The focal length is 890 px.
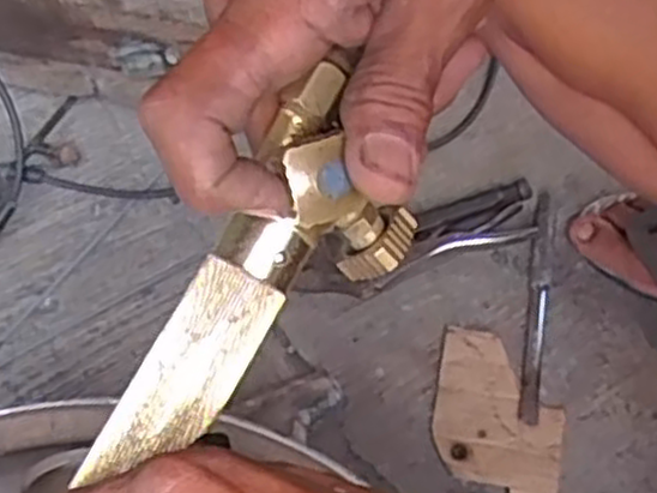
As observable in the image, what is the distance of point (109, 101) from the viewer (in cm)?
80.2

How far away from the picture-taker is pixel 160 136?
23.0 cm

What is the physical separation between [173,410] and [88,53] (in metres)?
0.549

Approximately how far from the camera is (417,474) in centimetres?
62.0

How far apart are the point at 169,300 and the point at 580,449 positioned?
328mm

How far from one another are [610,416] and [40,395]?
41.3cm

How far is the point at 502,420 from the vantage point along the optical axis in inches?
25.01

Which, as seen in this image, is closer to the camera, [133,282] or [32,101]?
[133,282]

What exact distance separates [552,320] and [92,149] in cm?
41.1

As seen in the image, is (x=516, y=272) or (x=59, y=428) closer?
(x=59, y=428)

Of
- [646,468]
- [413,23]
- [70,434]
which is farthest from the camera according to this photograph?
[646,468]

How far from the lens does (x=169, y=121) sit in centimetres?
22.7

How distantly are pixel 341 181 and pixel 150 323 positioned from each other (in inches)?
18.65

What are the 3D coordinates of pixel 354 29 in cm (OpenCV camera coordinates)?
(0.7, -6.1, 24.9)

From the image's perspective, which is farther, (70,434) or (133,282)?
(133,282)

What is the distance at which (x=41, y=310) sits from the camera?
69.6cm

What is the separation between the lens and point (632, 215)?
2.299 feet

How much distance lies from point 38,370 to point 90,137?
221 mm

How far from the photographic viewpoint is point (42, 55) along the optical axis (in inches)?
30.01

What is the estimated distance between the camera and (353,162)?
0.240 m

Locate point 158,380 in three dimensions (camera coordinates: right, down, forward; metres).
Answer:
(-0.048, 0.038, 0.260)

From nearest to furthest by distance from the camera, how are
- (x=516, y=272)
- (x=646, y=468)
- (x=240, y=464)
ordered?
(x=240, y=464) < (x=646, y=468) < (x=516, y=272)

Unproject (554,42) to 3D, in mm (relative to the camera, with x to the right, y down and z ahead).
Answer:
(109, -98, 425)
